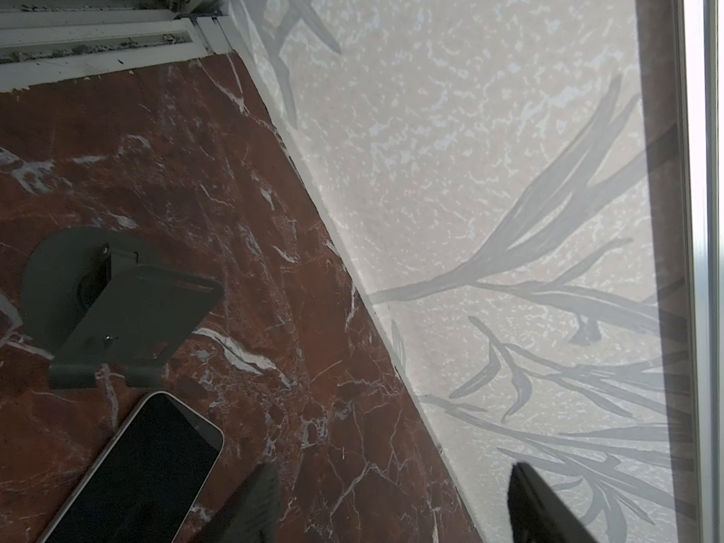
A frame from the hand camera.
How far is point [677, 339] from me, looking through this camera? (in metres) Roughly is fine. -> 0.40 metres
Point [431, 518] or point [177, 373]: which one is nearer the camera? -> Point [177, 373]
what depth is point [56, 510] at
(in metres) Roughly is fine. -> 0.22 metres
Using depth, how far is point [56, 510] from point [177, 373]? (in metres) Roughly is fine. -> 0.09 metres
